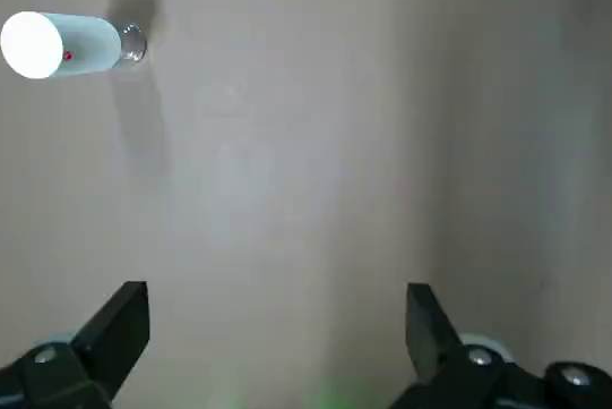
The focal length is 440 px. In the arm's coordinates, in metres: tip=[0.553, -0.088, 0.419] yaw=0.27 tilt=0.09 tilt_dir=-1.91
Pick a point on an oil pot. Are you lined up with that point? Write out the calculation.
Oil pot: pixel (59, 43)
Where the gripper would land: (320, 119)
Offset right in the picture ≈ -0.225 m
Offset up in the picture ≈ 0.094 m
Picture right, in the arm's axes = (cos(yaw), sin(yaw)) = (cos(0.27), sin(0.27)) = (0.964, 0.267)
Picture up, in the arm's axes = (-sin(yaw), cos(yaw)) = (-0.267, 0.964)
Move = offset right · picture right + offset up · picture up = -0.225 · (0.964, 0.267) + 0.094 · (-0.267, 0.964) = (-0.242, 0.031) m
New position = tip + move = (0.553, -0.088) + (-0.242, 0.031) = (0.311, -0.057) m
Distance to move = √((-0.242)² + 0.031²) = 0.244 m
Lined up (within 0.02 m)? 0.244 ≥ 0.02, so no
